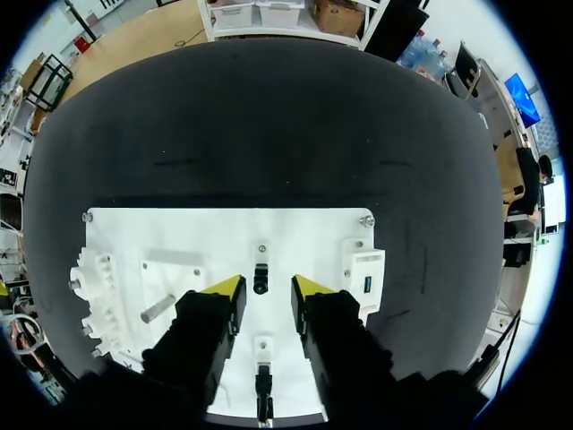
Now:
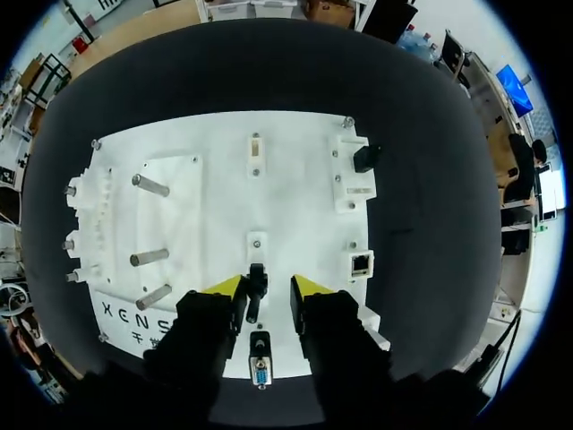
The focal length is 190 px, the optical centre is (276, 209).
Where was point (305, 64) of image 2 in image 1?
[322, 123]
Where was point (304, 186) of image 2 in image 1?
hidden
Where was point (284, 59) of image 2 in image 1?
[295, 114]
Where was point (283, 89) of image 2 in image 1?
[294, 168]
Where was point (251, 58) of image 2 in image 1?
[253, 112]
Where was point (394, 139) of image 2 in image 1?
[412, 224]
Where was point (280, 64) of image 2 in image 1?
[291, 124]
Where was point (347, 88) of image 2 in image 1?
[371, 159]
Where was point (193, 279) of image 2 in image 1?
hidden
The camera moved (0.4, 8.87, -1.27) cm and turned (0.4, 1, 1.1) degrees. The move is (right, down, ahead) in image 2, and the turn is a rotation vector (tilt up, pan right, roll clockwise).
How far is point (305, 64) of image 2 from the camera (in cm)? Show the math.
Same point in image 1: (322, 123)
Lens distortion: too large to triangulate
Depth by eye: about 16.9 cm
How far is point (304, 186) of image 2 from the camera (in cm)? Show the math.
Same point in image 1: hidden, so can't triangulate
Depth by eye: about 14.7 cm
